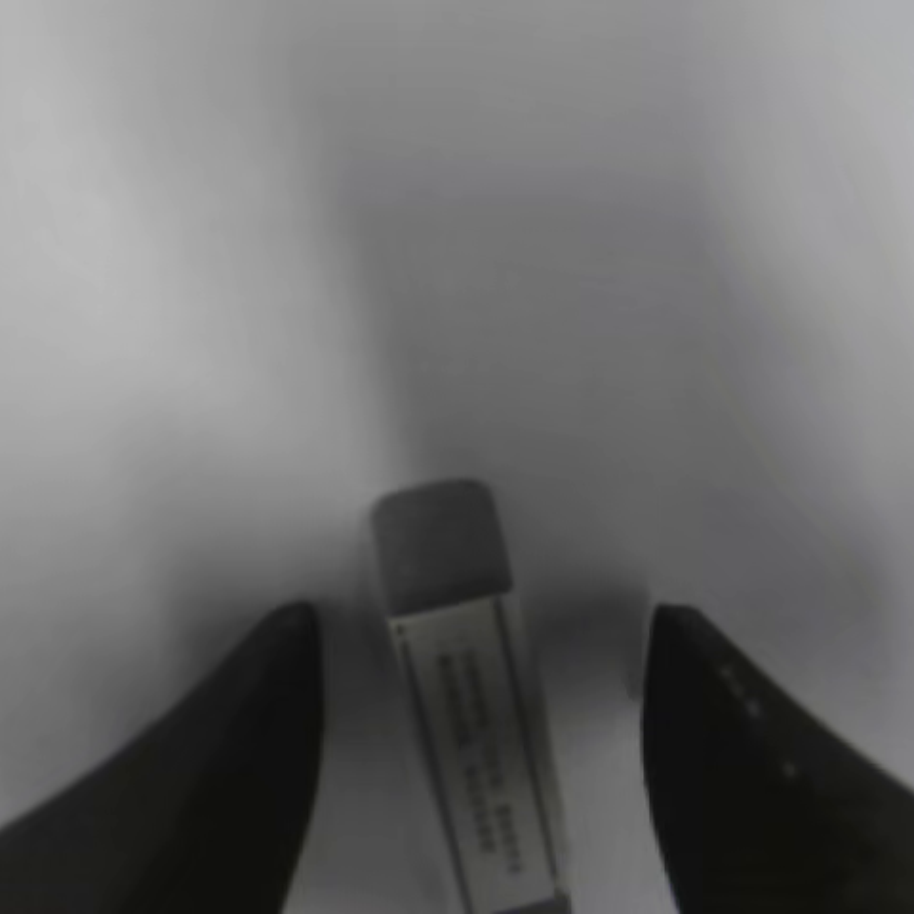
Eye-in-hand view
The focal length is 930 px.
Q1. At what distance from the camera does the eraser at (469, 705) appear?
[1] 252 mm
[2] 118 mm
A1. [2]

